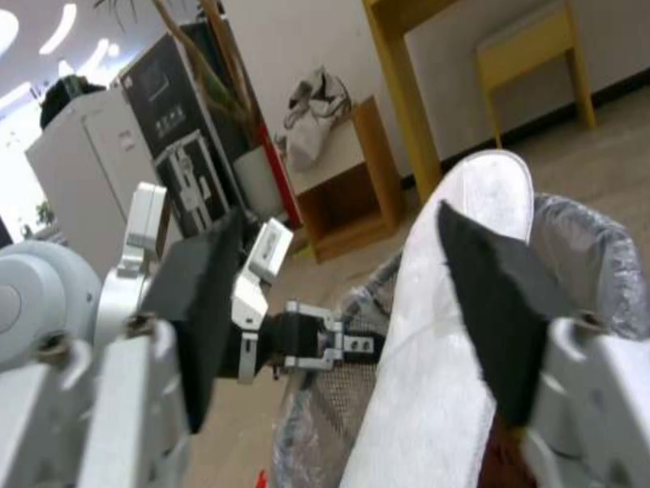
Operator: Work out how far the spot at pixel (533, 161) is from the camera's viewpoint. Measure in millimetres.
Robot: 1605 mm.
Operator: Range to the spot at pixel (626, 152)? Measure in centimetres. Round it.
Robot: 130 cm.
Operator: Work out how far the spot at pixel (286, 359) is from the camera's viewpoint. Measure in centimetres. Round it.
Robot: 33 cm.
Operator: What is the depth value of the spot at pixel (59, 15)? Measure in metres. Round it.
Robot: 4.55 m.
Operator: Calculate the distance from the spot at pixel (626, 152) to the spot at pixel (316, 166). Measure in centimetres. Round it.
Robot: 111 cm.
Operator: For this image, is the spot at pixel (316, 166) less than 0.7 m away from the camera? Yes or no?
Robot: No.
